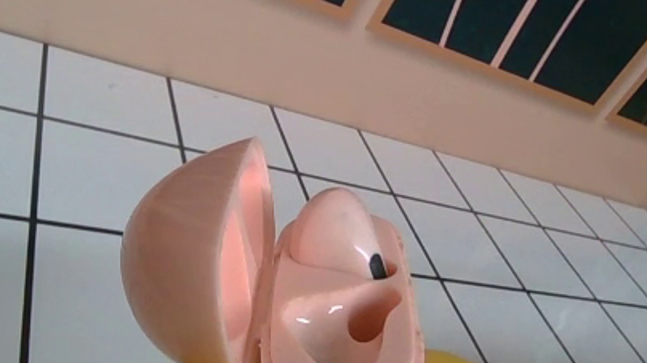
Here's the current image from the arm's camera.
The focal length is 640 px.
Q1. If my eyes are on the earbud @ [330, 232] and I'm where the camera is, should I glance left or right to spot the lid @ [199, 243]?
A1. left

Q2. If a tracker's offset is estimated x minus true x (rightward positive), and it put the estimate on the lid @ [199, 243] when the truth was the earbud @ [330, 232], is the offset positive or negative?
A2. negative

